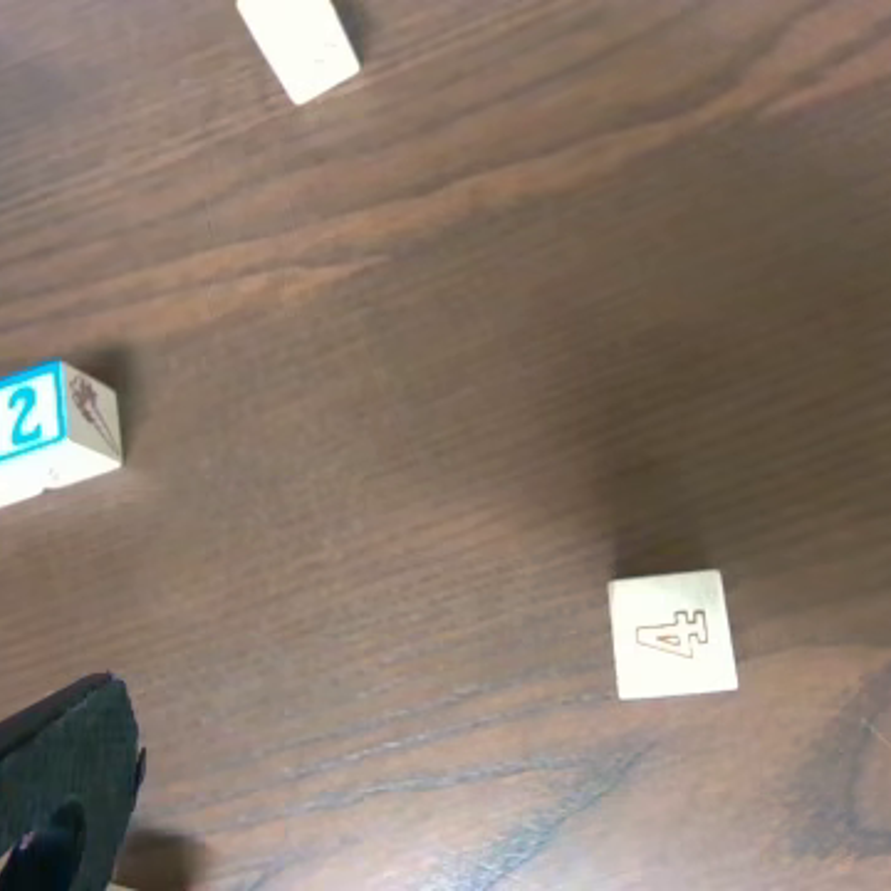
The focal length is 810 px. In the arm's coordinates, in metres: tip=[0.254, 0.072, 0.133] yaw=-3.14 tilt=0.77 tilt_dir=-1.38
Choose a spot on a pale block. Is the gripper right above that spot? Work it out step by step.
Pale block: at (293, 45)
Going straight down, the gripper lands at: (606, 725)
Offset right in the picture ≈ -0.105 m
Offset up in the picture ≈ 0.234 m
Picture right, in the arm's axes = (cos(yaw), sin(yaw)) = (cos(-3.14), sin(-3.14)) = (-1.000, -0.002)
Picture up, in the arm's axes = (-sin(yaw), cos(yaw)) = (0.002, -1.000)
Move = offset right × picture right + offset up × picture up = -0.105 × (-1.000, -0.002) + 0.234 × (0.002, -1.000) = (0.105, -0.234) m
Target = tip + move = (0.254, 0.072) + (0.105, -0.234) = (0.359, -0.162) m
Distance to move = √(0.105² + (-0.234)²) = 0.256 m
Lined up (within 0.02 m)? 0.256 ≥ 0.02, so no
